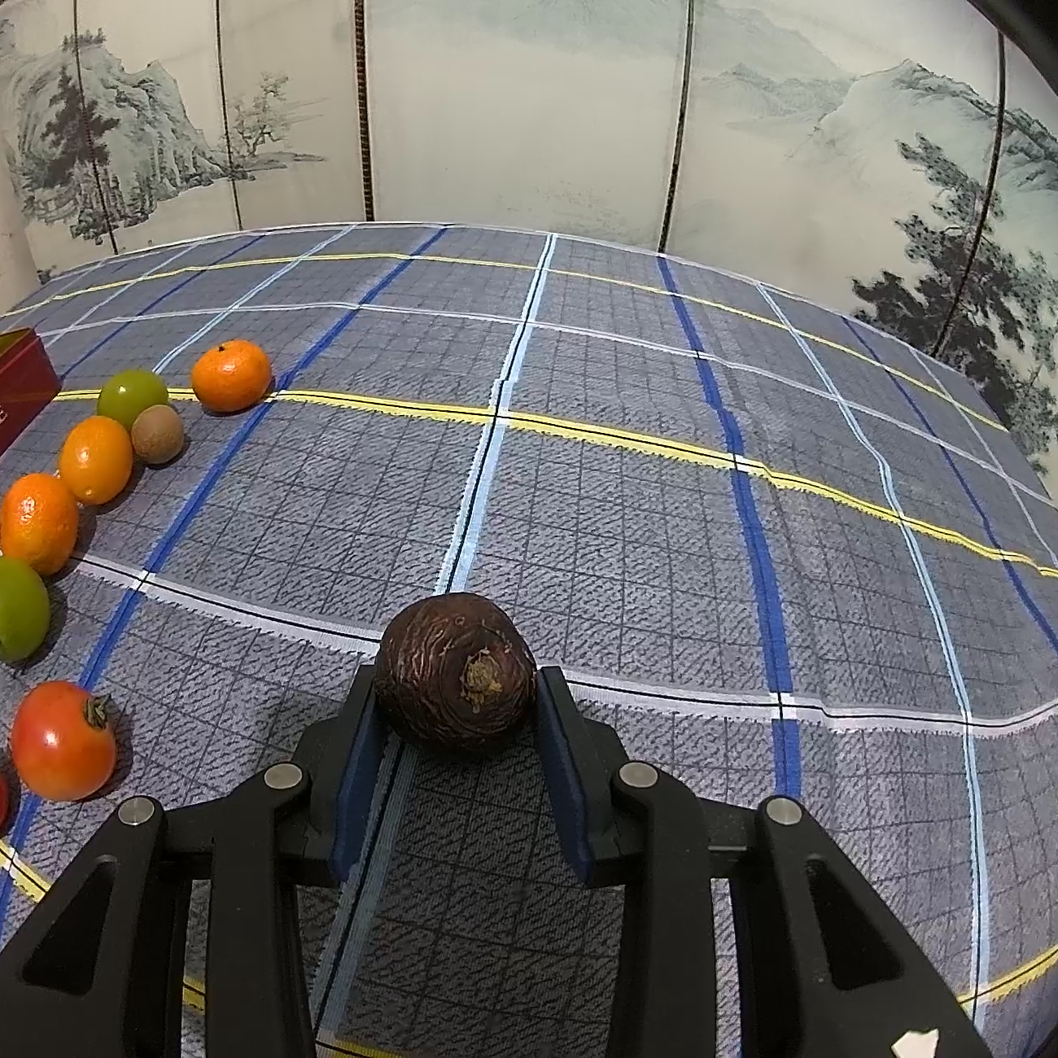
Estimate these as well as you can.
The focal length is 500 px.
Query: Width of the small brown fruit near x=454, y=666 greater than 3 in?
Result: Nope
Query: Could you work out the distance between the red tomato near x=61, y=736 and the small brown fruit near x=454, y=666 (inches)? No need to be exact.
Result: Looks like 4 in.
